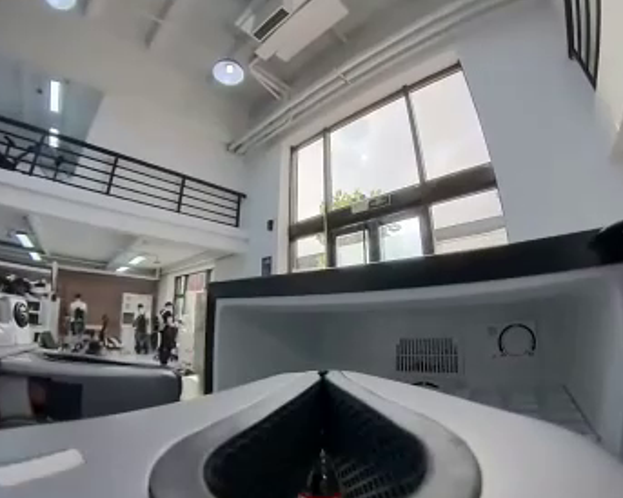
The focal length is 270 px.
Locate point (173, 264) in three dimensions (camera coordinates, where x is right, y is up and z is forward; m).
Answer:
(-3.408, -0.394, 6.408)

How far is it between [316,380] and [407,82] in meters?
4.53

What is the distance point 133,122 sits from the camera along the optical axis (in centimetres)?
411.9

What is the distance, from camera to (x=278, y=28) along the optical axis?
326.0cm

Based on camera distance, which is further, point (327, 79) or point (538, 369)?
point (327, 79)

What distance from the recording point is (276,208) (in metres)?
4.82

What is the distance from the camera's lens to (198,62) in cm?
431.3

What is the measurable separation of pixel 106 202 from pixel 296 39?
3.88m

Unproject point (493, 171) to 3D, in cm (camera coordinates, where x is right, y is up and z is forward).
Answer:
(203.9, 86.2, 266.0)

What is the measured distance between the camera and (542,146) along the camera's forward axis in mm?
2087

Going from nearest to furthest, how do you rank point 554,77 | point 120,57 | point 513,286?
point 513,286, point 554,77, point 120,57

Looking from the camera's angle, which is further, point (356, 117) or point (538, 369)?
point (356, 117)

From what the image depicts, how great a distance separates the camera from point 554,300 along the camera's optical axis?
0.25 metres

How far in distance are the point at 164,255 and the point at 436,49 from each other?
6.44m

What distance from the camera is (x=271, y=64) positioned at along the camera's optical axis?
14.216 ft

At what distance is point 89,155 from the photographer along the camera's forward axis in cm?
362.8

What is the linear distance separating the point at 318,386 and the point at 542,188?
3008mm

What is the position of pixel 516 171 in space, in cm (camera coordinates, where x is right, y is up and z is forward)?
(204.4, 76.2, 227.4)

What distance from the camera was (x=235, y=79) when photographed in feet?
13.94

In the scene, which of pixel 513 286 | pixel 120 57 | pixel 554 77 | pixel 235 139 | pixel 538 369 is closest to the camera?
pixel 513 286

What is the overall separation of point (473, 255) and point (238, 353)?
0.28 metres

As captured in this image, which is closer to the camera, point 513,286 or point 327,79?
point 513,286

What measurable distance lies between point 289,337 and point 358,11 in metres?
4.83
